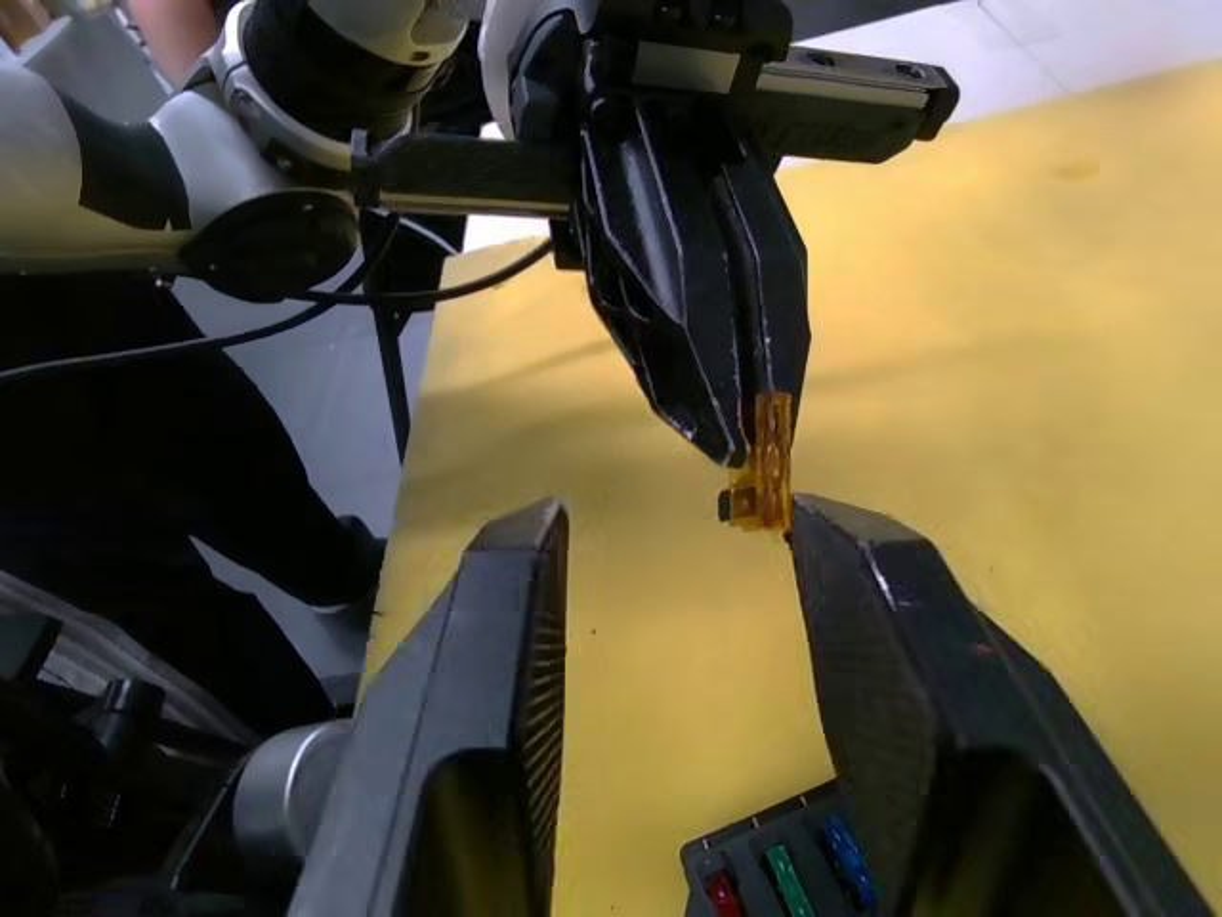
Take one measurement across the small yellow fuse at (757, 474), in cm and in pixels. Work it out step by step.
Physical span ≈ 1.8 cm
Edge pixels: (753, 527), (764, 392)
Span in pixels = √((764 - 753)² + (527 - 392)²) = 135 px
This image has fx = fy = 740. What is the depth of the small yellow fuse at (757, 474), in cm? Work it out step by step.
Depth = focal length × physical span / span in pixels = 740 × 1.8 / 135 = 9.9 cm
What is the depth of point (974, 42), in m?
0.49
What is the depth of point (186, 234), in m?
0.26
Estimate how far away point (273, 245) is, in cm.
27.8
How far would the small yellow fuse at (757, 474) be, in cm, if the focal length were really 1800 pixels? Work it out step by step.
Depth = focal length × physical span / span in pixels = 1800 × 1.8 / 135 = 24.0 cm
